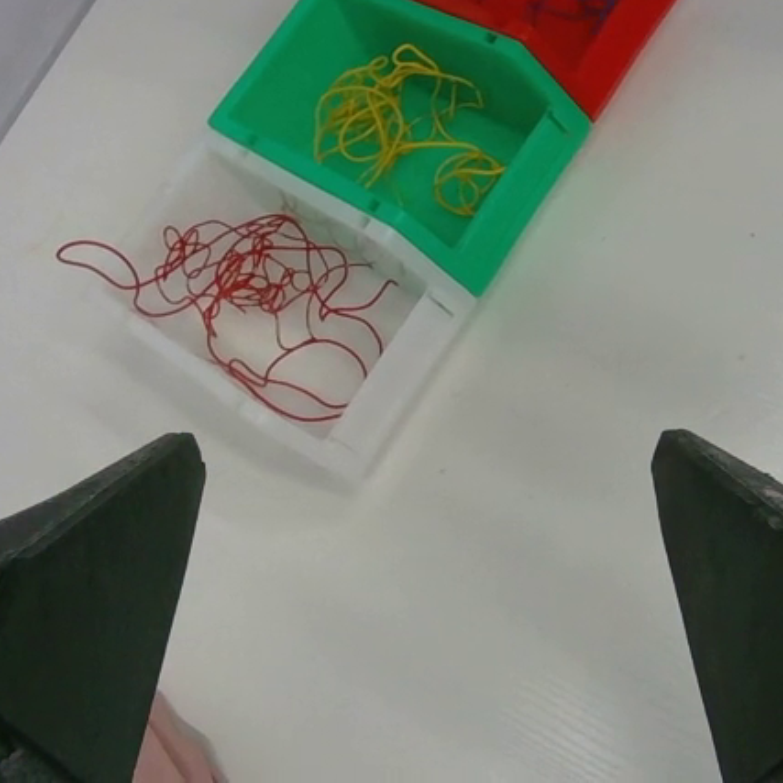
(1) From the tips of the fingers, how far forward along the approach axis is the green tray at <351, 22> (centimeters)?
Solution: about 37.8 cm
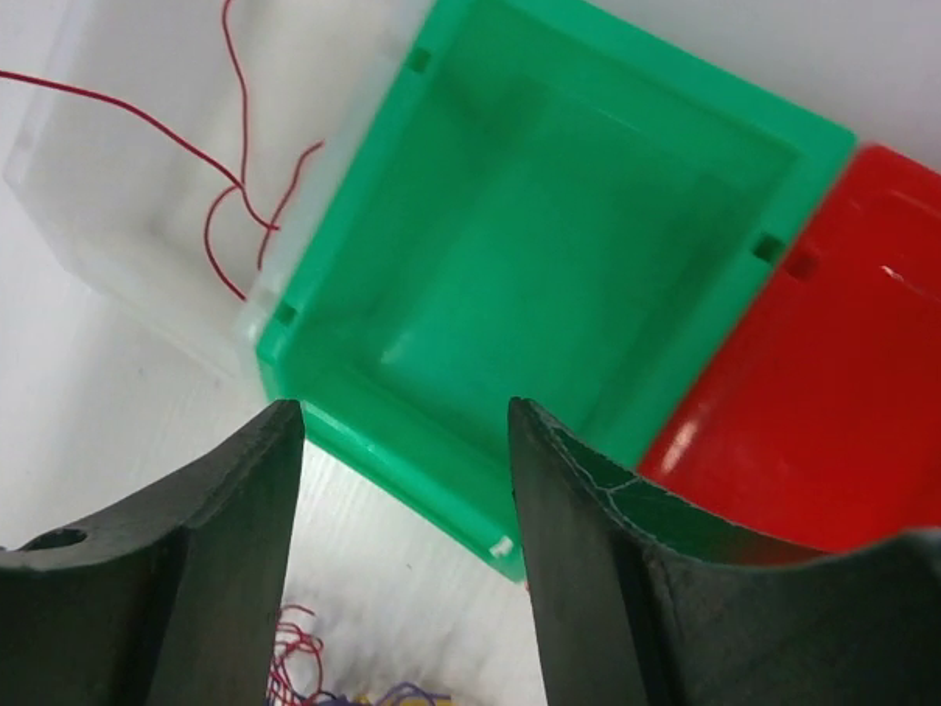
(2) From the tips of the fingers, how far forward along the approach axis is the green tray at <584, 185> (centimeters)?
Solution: about 13.0 cm
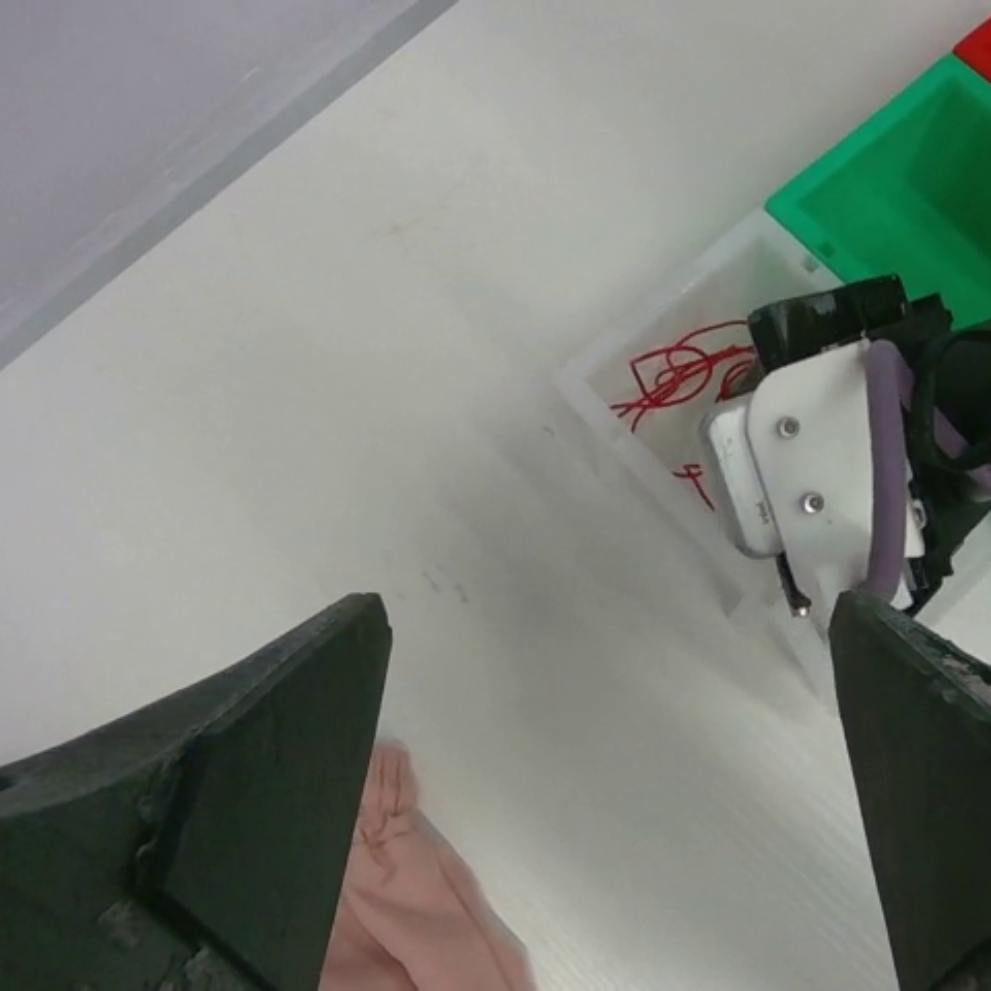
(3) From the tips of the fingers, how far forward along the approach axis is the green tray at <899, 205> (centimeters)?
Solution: about 33.4 cm
